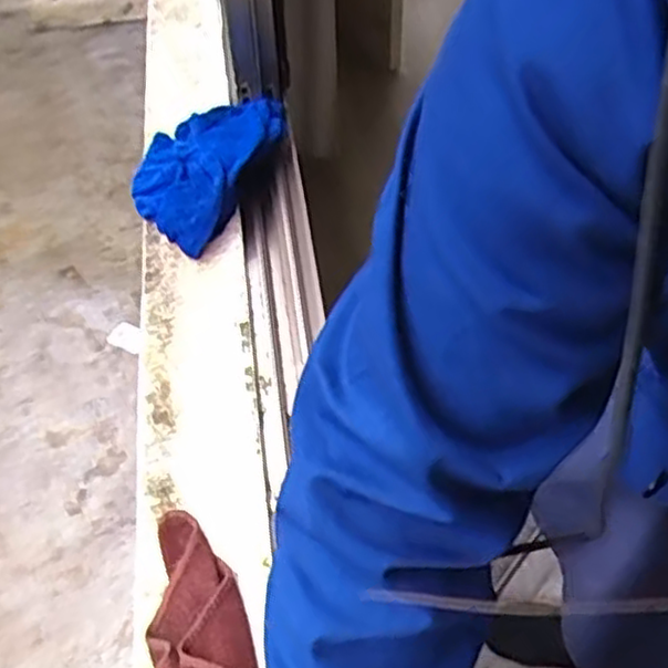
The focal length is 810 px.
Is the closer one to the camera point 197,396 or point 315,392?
point 315,392

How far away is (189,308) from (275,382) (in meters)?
0.129

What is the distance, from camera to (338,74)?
2.053 metres

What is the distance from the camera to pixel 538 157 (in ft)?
0.759

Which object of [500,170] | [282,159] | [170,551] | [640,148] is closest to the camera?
[640,148]

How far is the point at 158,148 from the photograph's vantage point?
0.853m

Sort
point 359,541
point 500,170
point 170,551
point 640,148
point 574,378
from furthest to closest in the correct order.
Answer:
point 170,551 > point 359,541 > point 574,378 > point 500,170 > point 640,148

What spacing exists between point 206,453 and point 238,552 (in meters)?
0.096

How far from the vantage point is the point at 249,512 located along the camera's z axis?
0.604 metres

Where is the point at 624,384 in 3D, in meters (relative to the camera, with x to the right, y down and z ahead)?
(0.085, 0.015, 0.241)

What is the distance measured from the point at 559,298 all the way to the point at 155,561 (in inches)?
17.28

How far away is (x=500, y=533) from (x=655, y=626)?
14.85 inches

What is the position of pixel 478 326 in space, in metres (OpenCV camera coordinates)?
(0.047, -0.002, 0.267)

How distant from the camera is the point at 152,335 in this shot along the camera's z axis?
2.446 ft

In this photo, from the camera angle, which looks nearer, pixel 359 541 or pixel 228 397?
pixel 359 541

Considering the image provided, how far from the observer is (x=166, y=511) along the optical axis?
61.9 cm

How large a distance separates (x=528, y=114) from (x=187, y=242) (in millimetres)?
603

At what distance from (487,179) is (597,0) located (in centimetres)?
5.5

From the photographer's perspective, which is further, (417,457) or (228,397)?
(228,397)

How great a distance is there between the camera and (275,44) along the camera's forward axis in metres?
0.867

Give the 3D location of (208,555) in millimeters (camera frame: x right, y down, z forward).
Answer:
(-92, 163, 582)

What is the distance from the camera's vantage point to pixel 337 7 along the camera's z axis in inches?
77.70

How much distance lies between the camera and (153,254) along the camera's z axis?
814 millimetres
